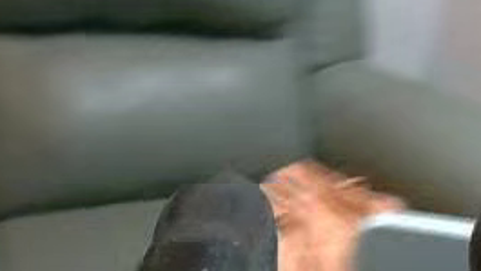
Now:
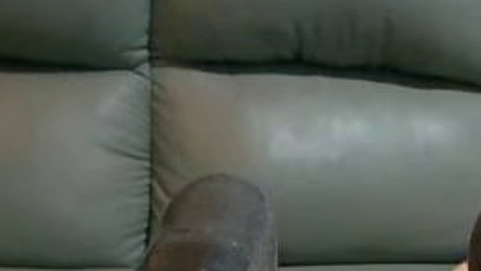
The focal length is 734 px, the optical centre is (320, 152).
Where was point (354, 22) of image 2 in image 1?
out of view
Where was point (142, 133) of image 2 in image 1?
out of view
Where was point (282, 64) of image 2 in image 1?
[81, 27]
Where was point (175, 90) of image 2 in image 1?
out of view
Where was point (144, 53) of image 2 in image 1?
out of view
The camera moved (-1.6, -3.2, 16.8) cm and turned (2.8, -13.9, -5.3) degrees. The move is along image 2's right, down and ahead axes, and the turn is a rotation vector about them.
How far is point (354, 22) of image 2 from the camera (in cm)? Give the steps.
Same point in image 1: out of view, so can't triangulate
Estimated depth: about 95.2 cm
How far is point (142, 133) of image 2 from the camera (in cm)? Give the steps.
Same point in image 1: out of view, so can't triangulate
Estimated depth: about 92.6 cm
